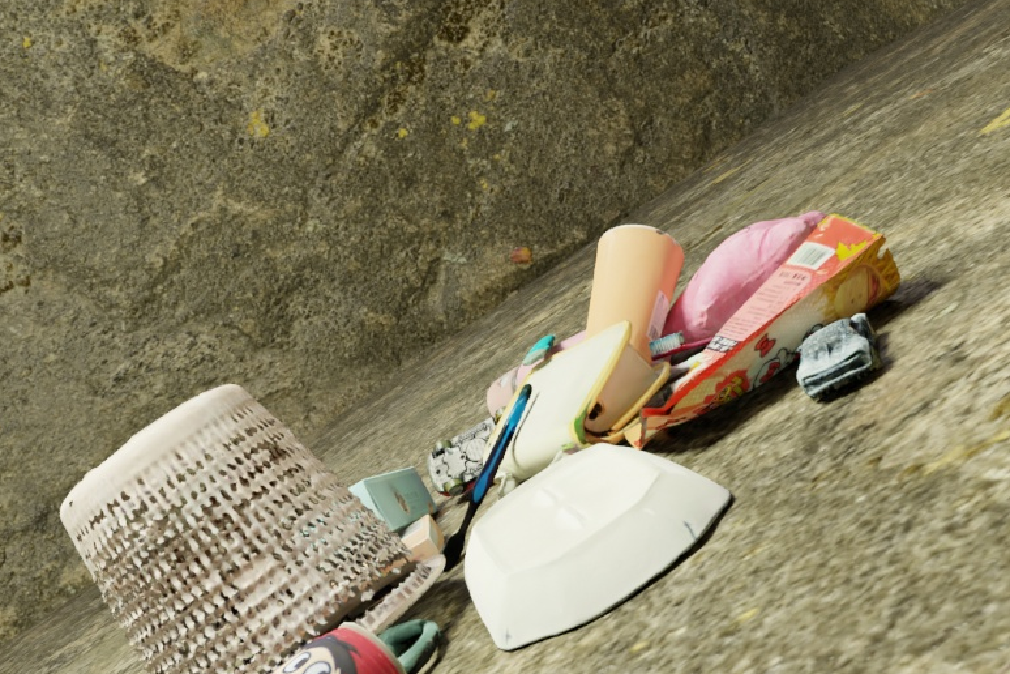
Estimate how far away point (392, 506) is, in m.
1.03
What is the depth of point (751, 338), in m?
0.80
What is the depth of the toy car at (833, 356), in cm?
75.9
